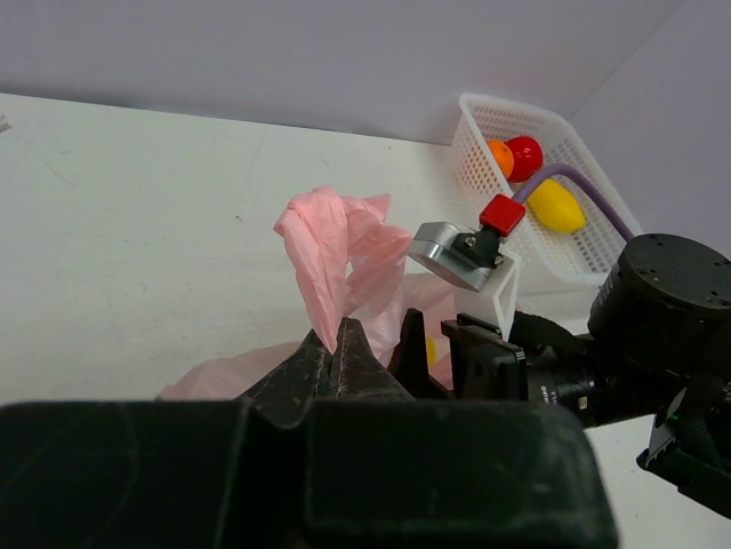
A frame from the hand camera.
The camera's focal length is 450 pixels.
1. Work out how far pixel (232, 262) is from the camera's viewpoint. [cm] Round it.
Pixel (232, 262) is at a depth of 50 centimeters.
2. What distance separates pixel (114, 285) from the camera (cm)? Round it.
The depth of pixel (114, 285) is 43 centimeters.
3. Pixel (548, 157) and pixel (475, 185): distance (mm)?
A string stretched from pixel (548, 157) to pixel (475, 185) would measure 241 millimeters.
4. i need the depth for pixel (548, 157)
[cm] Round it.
The camera is separated from pixel (548, 157) by 83 centimeters.
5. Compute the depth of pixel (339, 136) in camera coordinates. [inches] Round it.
The estimated depth of pixel (339, 136) from the camera is 27 inches.
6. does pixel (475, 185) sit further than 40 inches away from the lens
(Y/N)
N
